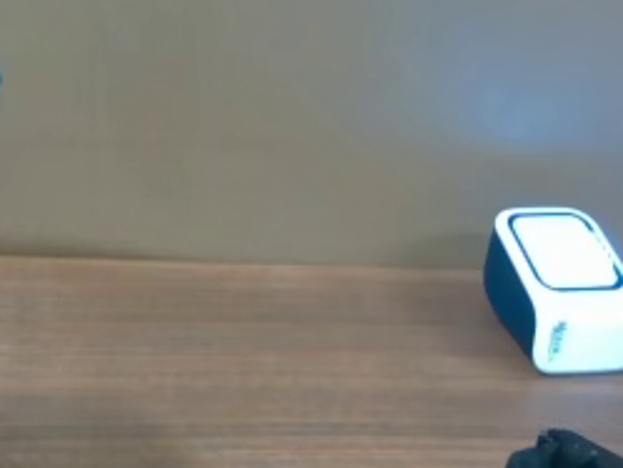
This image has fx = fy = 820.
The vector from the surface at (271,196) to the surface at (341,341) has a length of 15.1 centimeters.
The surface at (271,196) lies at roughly 76.1 centimeters from the camera.
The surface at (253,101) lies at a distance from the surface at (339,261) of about 18.3 centimeters.
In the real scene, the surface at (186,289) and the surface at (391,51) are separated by 27.5 centimeters, point to point.
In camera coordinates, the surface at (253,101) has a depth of 71.6 centimeters.
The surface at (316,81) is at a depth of 71.4 centimeters.
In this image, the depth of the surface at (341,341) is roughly 69.7 centimeters.
